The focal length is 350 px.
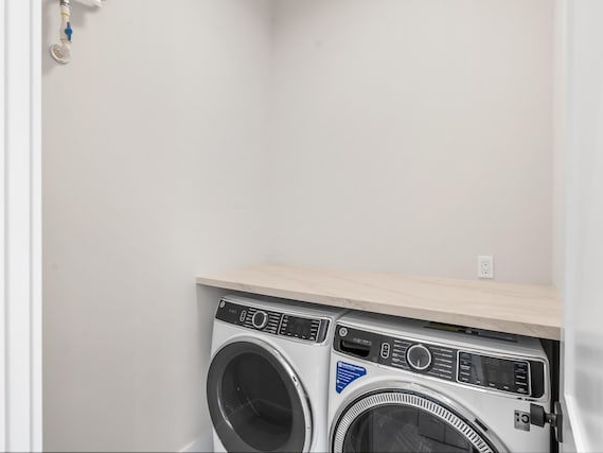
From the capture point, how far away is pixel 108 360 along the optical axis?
132cm

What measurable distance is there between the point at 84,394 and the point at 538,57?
2242 millimetres

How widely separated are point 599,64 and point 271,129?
77.2 inches

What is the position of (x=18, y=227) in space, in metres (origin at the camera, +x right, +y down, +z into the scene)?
(-0.31, 0.00, 0.37)

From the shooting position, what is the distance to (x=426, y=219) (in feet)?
5.84

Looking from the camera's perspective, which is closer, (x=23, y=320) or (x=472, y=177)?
(x=23, y=320)

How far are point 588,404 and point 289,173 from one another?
186 centimetres

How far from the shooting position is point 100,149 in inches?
49.6

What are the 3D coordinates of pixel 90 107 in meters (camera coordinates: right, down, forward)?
(-0.74, -0.42, 1.22)

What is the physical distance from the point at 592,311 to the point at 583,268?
0.08 m

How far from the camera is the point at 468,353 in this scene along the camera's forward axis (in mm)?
1099

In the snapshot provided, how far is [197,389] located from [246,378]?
30 cm

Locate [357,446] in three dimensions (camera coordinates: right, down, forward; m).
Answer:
(0.20, 0.79, 1.28)

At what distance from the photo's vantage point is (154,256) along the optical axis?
1475 millimetres

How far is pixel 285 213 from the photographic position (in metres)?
2.18

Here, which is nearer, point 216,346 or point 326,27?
point 216,346

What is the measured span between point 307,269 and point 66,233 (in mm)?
1220

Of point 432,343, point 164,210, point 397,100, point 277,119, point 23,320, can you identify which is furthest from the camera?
point 277,119

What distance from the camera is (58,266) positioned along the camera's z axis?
1150mm

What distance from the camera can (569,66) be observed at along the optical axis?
59 centimetres

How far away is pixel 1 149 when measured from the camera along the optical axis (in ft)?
1.18

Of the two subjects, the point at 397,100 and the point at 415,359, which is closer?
the point at 415,359

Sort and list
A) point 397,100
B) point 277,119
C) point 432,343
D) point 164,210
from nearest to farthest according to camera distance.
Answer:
point 432,343 < point 164,210 < point 397,100 < point 277,119
